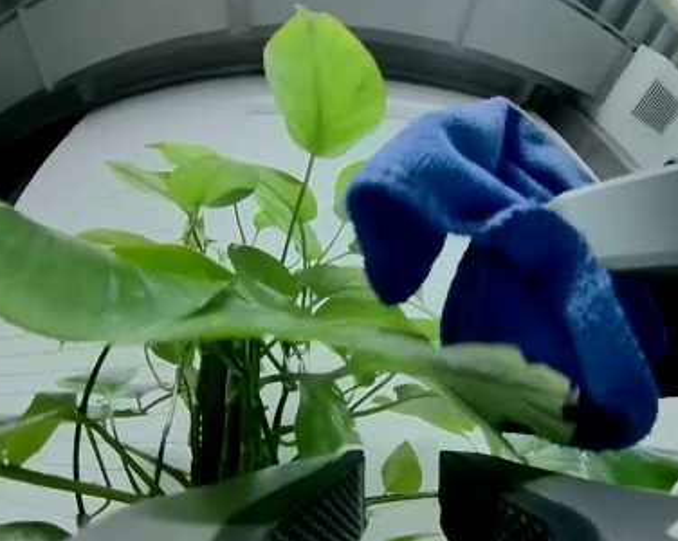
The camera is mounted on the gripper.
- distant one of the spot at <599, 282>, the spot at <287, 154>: The spot at <287, 154>
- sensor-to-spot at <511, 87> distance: 1802 mm
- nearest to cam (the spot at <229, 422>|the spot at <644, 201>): The spot at <644, 201>
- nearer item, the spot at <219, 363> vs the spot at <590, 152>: The spot at <219, 363>
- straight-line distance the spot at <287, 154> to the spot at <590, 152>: 1960 mm
